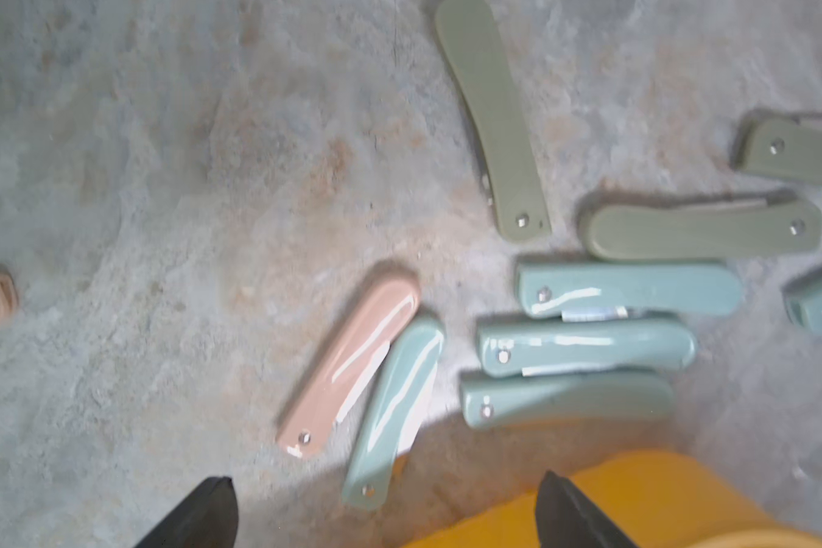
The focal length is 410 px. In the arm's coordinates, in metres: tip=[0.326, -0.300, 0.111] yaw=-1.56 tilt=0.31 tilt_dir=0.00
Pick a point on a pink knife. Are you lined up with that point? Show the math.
Pink knife: at (351, 363)
Spot straight below the gripper: (389, 347)
Offset right in the image ≈ -0.017 m
Offset up in the image ≈ -0.007 m
Image right, in the arm's axes = (cos(yaw), sin(yaw)) = (cos(-1.56), sin(-1.56)) = (0.011, -1.000)
Image up, in the arm's axes = (-sin(yaw), cos(yaw)) = (1.000, 0.011)
Move = offset right · image right + offset up · image up = -0.017 · (0.011, -1.000) + (-0.007) · (1.000, 0.011) = (-0.007, 0.017) m
Goal = tip + move = (0.326, -0.300) + (-0.007, 0.017) = (0.319, -0.283) m
Length of the move = √((-0.007)² + 0.017²) = 0.018 m
Lined up (within 0.02 m)? 0.018 < 0.02, so yes
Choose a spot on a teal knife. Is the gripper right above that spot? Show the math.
Teal knife: at (391, 408)
Spot straight below the gripper: (389, 347)
Offset right in the image ≈ 0.001 m
Offset up in the image ≈ -0.028 m
Image right, in the arm's axes = (cos(yaw), sin(yaw)) = (cos(-1.56), sin(-1.56)) = (0.011, -1.000)
Image up, in the arm's axes = (-sin(yaw), cos(yaw)) = (1.000, 0.011)
Move = offset right · image right + offset up · image up = 0.001 · (0.011, -1.000) + (-0.028) · (1.000, 0.011) = (-0.028, -0.001) m
Goal = tip + move = (0.326, -0.300) + (-0.028, -0.001) = (0.298, -0.301) m
Length of the move = √((-0.028)² + (-0.001)²) = 0.028 m
Lined up (within 0.02 m)? 0.028 ≥ 0.02, so no
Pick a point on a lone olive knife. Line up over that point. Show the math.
Lone olive knife: at (490, 111)
Spot straight below the gripper: (389, 347)
Offset right in the image ≈ 0.042 m
Offset up in the image ≈ 0.094 m
Image right, in the arm's axes = (cos(yaw), sin(yaw)) = (cos(-1.56), sin(-1.56)) = (0.011, -1.000)
Image up, in the arm's axes = (-sin(yaw), cos(yaw)) = (1.000, 0.011)
Move = offset right · image right + offset up · image up = 0.042 · (0.011, -1.000) + 0.094 · (1.000, 0.011) = (0.094, -0.041) m
Goal = tip + move = (0.326, -0.300) + (0.094, -0.041) = (0.420, -0.341) m
Length of the move = √(0.094² + (-0.041)²) = 0.103 m
Lined up before the move (within 0.02 m)? 0.103 ≥ 0.02, so no
